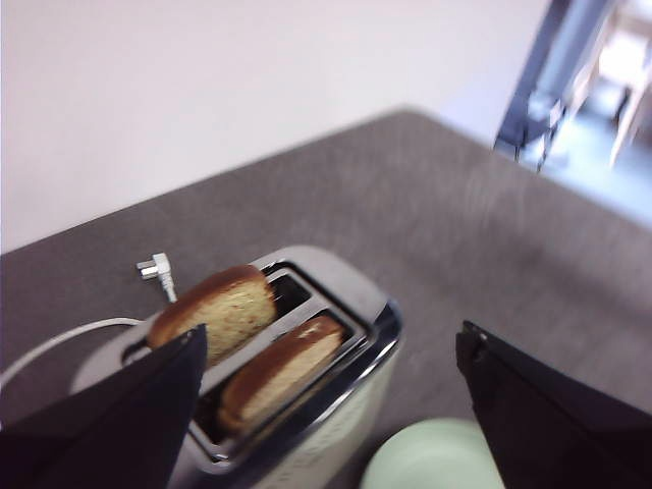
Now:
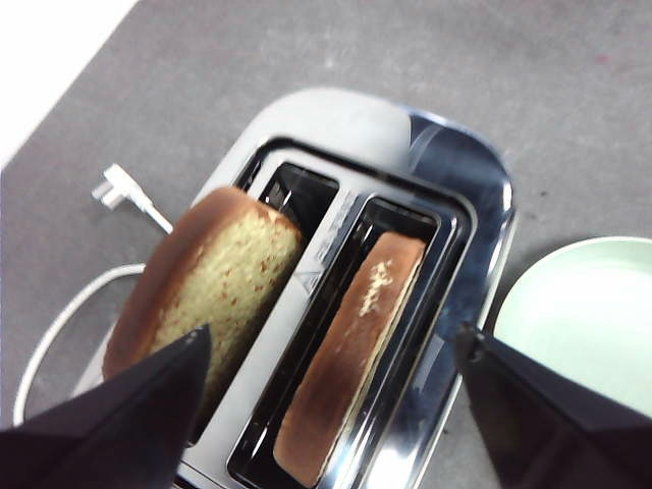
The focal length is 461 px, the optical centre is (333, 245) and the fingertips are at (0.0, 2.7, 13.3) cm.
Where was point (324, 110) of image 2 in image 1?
[319, 260]
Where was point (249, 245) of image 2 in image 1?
[252, 300]
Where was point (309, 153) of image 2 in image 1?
[301, 276]
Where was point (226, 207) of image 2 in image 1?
[253, 274]
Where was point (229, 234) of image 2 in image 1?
[248, 286]
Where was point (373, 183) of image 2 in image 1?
[329, 303]
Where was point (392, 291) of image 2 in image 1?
[318, 335]
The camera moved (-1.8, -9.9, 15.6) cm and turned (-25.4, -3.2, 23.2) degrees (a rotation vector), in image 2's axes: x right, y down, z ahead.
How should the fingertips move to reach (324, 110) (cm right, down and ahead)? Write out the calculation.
Same point in image 1: (319, 260)
Lens distortion: small
Corrected for the turn = (319, 260) rotated by (25.4, 3.2, -23.2) degrees = (308, 50)
Shift in y = 50 - 110 = -60 px
Pixels from centre = 50 - 245 = -195 px
Depth = (focal length × move down - pixels from centre × move ahead) / shift = (461 × (-9.9) - (-195) × 15.6) / (-60) = (-4563.9 - (-3042)) / (-60) = -1521.9 / (-60) = 25.4 cm
Right of the camera = (x - centre x) × depth / focal length = (324 - 333) × 25.4 / 461 = -0.5 cm
Down from the camera = (y - centre y) × depth / focal length = (110 - 245) × 25.4 / 461 = -7.4 cm
Offset = (right, down, depth) - fingertips = (-0.5, -7.4, 25.4) - (0.0, 2.7, 13.3) = (-0.5, -10.1, 12.1) cm
Between the fingers? no
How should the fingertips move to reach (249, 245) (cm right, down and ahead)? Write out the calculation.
Same point in image 1: (252, 300)
Lens distortion: small
Corrected for the turn = (252, 300) rotated by (25.4, 3.2, -23.2) degrees = (263, 120)
Shift in y = 120 - 245 = -125 px
Pixels from centre = 120 - 245 = -125 px
Depth = (focal length × move down - pixels from centre × move ahead) / shift = (461 × (-9.9) - (-125) × 15.6) / (-125) = (-4563.9 - (-1950)) / (-125) = -2613.9 / (-125) = 20.9 cm
Right of the camera = (x - centre x) × depth / focal length = (249 - 333) × 20.9 / 461 = -3.8 cm
Down from the camera = (y - centre y) × depth / focal length = (245 - 245) × 20.9 / 461 = 0.0 cm
Offset = (right, down, depth) - fingertips = (-3.8, 0.0, 20.9) - (0.0, 2.7, 13.3) = (-3.8, -2.7, 7.6) cm
Between the fingers? no
